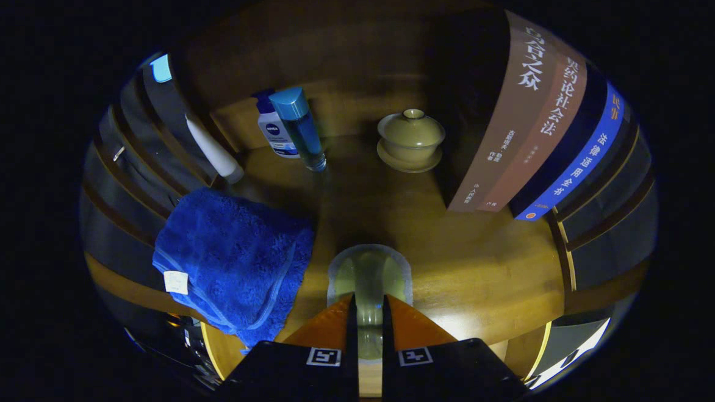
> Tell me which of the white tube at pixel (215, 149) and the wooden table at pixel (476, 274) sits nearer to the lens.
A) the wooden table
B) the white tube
A
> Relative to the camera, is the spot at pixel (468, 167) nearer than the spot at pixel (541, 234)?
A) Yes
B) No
A
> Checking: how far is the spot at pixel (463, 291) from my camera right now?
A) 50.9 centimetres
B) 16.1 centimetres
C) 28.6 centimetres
B
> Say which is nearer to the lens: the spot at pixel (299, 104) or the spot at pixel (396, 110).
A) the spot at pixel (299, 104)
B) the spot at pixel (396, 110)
A
